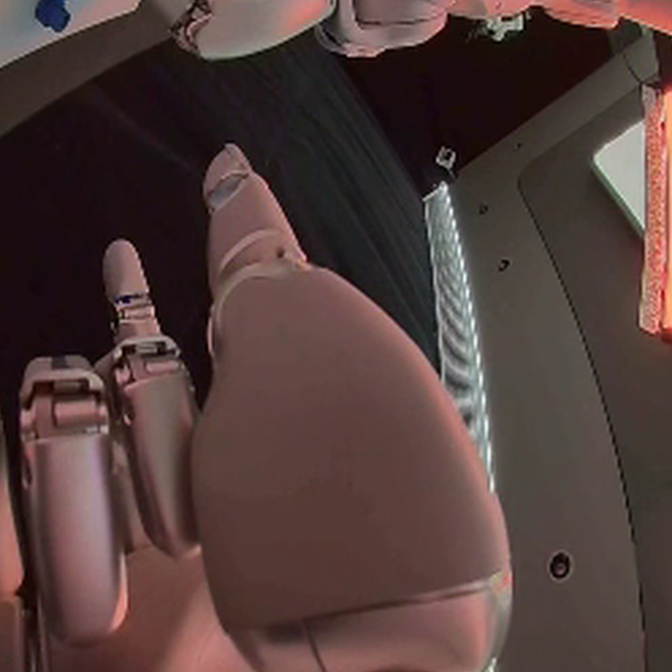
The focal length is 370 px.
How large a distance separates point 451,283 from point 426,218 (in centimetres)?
68.2

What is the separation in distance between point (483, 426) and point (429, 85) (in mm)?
1987

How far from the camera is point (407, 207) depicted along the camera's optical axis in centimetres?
259.5

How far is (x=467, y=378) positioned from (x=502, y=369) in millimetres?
203

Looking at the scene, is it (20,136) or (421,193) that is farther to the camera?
(421,193)

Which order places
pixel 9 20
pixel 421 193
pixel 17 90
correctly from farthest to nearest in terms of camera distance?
pixel 421 193 > pixel 17 90 > pixel 9 20

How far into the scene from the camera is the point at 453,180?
305.1 cm

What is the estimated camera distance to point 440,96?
2642mm

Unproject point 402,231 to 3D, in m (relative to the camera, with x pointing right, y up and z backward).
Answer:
(0.428, 0.513, -2.296)

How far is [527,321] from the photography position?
2.051 meters

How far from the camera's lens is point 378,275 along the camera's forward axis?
1.755m

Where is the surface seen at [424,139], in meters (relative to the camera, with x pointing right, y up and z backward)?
(0.758, 1.232, -2.818)

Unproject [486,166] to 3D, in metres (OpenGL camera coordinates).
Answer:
(1.292, 1.077, -2.880)

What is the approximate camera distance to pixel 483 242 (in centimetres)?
252.0

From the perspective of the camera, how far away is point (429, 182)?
3.047 meters

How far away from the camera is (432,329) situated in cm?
232.0

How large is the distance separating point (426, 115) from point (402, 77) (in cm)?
32.8

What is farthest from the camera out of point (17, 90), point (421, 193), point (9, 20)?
point (421, 193)

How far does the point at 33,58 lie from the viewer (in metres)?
0.212

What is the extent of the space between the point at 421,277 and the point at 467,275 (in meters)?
0.351

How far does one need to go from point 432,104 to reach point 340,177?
1494 millimetres
